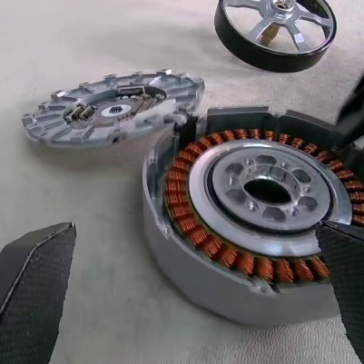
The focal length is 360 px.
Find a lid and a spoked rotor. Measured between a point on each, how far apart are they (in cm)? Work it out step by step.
Lid: pixel (111, 114), depth ≈ 14.8 cm
Spoked rotor: pixel (278, 22), depth ≈ 19.1 cm
Gap across the image ≈ 10.4 cm
Depth gap = 19.1 - 14.8 = 4.3 cm
Distance = sqrt(gap across the image^2 + depth gap^2) = sqrt(10.4^2 + 4.3^2) = 11.3 cm
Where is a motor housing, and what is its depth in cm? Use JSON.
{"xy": [267, 228], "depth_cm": 10.5}
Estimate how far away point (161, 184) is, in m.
0.124
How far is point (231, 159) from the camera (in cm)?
12.3
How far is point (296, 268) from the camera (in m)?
0.097
